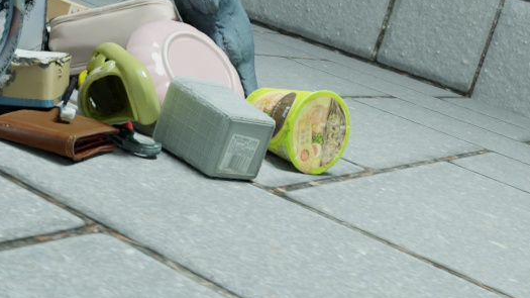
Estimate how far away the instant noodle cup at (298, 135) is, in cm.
125.2
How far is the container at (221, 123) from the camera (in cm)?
109.3
